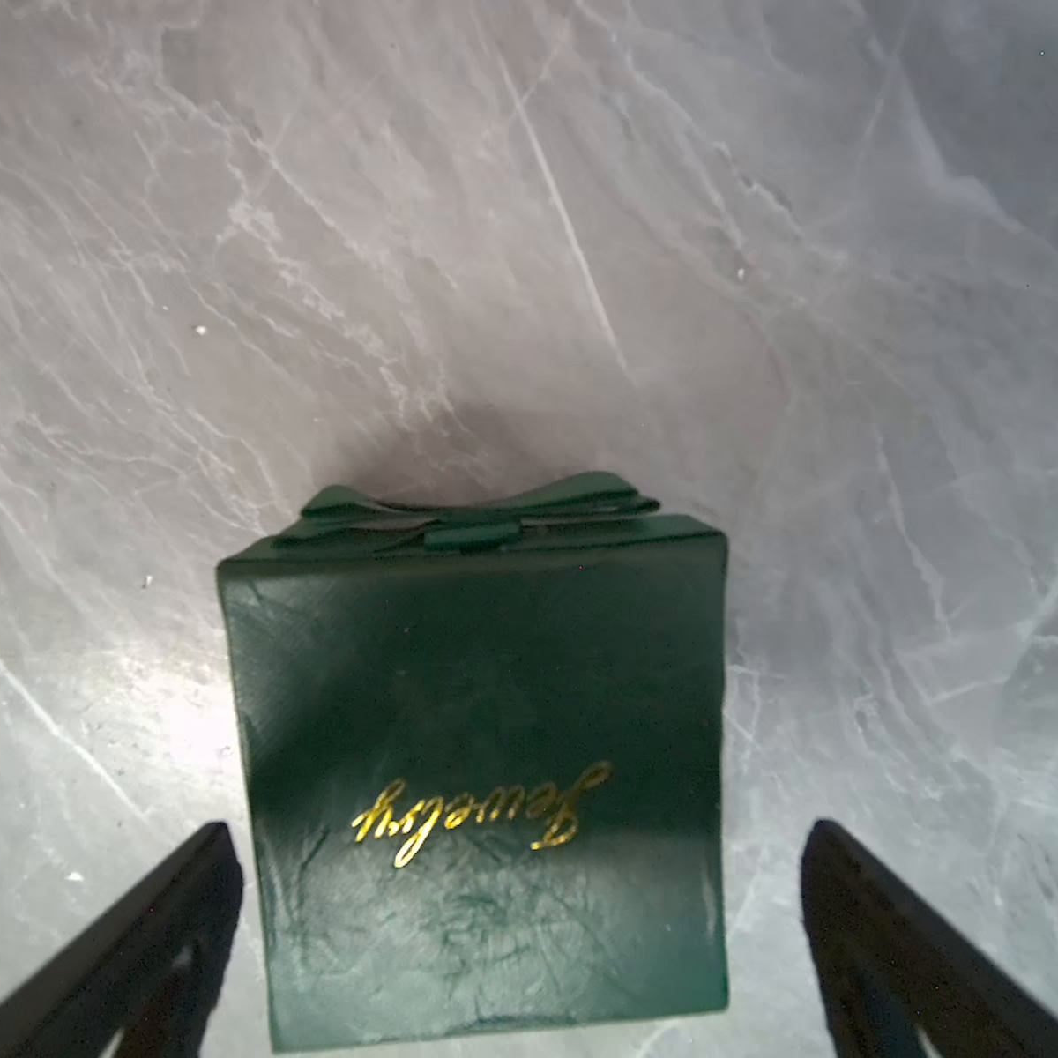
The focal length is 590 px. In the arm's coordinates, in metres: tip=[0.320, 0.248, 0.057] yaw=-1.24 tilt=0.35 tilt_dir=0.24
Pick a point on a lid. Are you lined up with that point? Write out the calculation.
Lid: at (480, 733)
Where the gripper would land: (522, 847)
Offset right in the image ≈ -0.007 m
Offset up in the image ≈ 0.019 m
Image right, in the arm's axes = (cos(yaw), sin(yaw)) = (cos(-1.24), sin(-1.24)) = (0.325, -0.946)
Image up, in the arm's axes = (-sin(yaw), cos(yaw)) = (0.946, 0.325)
Move = offset right × image right + offset up × image up = -0.007 × (0.325, -0.946) + 0.019 × (0.946, 0.325) = (0.016, 0.013) m
Goal = tip + move = (0.320, 0.248) + (0.016, 0.013) = (0.336, 0.261) m
Length of the move = √(0.016² + 0.013²) = 0.021 m
Lined up (within 0.02 m)? 0.021 ≥ 0.02, so no
